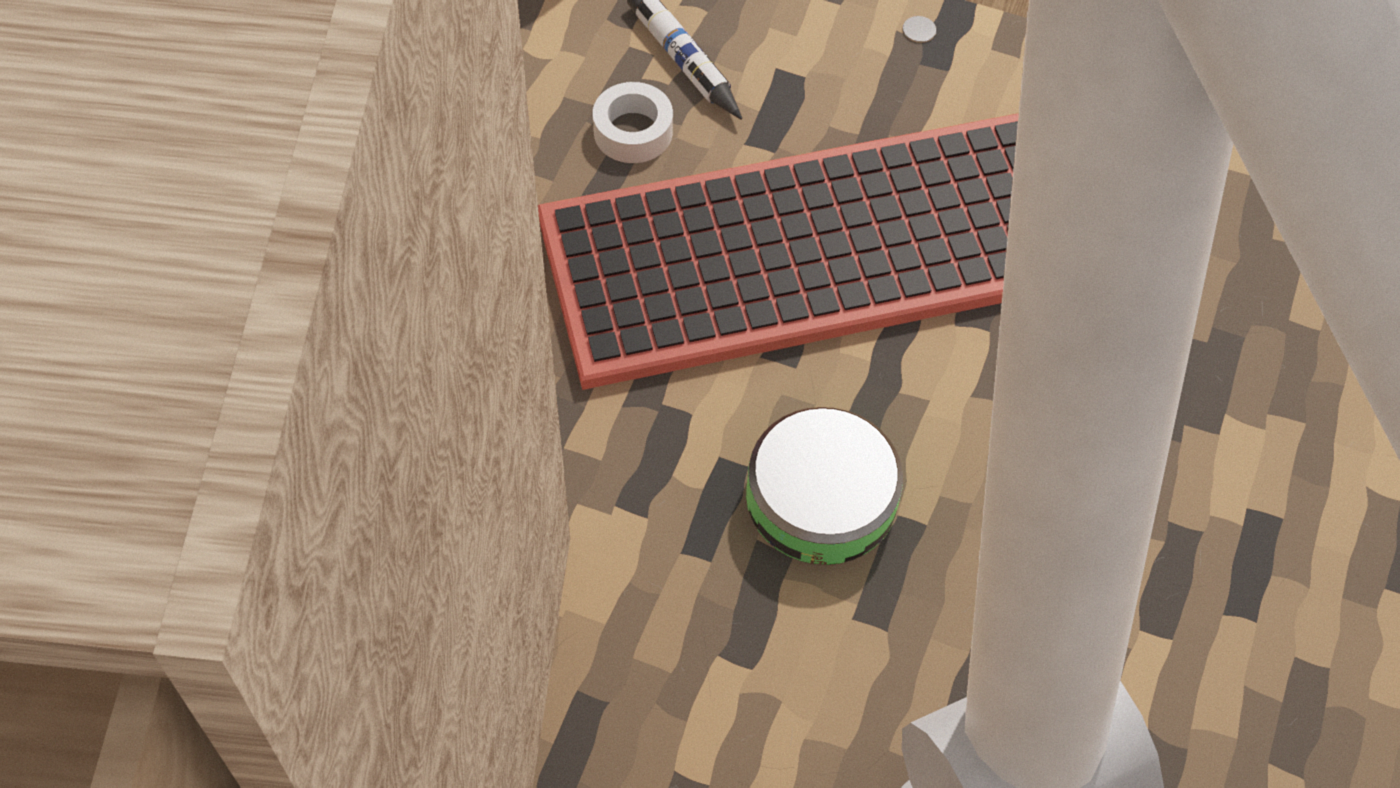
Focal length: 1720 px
How far away does the can near (823, 485) sit from the point where this was shot, in millimetres? Just the number.
936
I need to know if the coin near (919, 29) is closer than 1700 mm to the camera. True or false?
True.
For this image, determine the depth of the spot at pixel (779, 473). Report lengths in millimetres. Just the number.
939
Say whether the marker near (686, 53) is located less than 1400 mm from the camera that shot this. True or false?
True.
Depth estimate for the keyboard near (782, 250), please. Report lengths in millimetres. Just the number.
1038
How far is the spot at pixel (830, 178) from me, looking through this camera, in millimetres? Just the number.
1067
How far away does the spot at pixel (558, 615) sit from the point where this was shot, in millimetres? Just the number.
930
How far does the spot at pixel (1009, 188) lie from the point of view of this shot, in millimetres? Just the number.
1065
